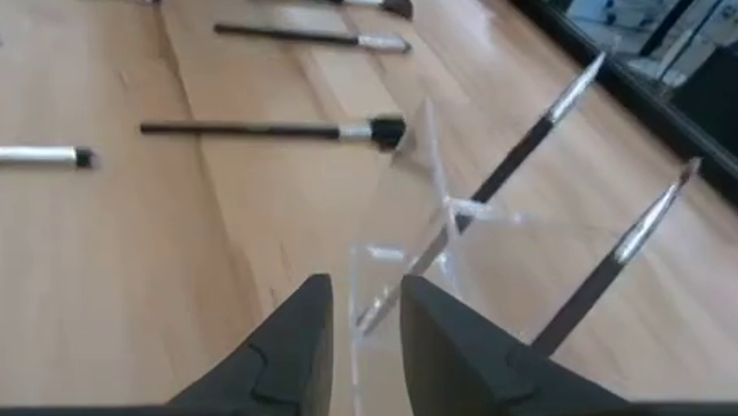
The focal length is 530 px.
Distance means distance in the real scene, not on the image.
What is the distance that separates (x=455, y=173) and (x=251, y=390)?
26.6 centimetres

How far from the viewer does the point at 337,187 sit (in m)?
0.27

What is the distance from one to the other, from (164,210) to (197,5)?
0.19 metres

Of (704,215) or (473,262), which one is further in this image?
(704,215)

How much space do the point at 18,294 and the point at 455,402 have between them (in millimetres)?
155

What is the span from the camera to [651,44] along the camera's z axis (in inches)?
124.40

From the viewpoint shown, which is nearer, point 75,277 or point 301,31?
point 75,277

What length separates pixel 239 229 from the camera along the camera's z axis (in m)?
0.22

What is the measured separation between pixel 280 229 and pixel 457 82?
225 mm

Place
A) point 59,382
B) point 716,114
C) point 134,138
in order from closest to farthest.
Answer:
point 59,382 → point 134,138 → point 716,114

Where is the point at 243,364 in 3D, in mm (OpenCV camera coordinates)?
(-16, 20, 66)

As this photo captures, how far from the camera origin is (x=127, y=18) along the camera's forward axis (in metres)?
0.30

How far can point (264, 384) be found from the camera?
0.201ft

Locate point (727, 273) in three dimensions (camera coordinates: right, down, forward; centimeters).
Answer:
(22.2, 4.1, 34.8)

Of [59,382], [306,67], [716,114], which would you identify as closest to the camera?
[59,382]

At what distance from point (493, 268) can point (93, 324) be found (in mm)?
182

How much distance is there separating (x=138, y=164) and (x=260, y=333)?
17.6 centimetres

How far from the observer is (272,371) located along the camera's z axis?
6.4 centimetres

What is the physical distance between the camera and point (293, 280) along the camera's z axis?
213mm

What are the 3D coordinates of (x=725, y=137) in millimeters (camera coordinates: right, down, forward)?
(1273, -253, 2005)

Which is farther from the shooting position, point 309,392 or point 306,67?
point 306,67

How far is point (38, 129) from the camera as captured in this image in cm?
21.5

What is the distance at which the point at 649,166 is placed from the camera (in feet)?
1.37
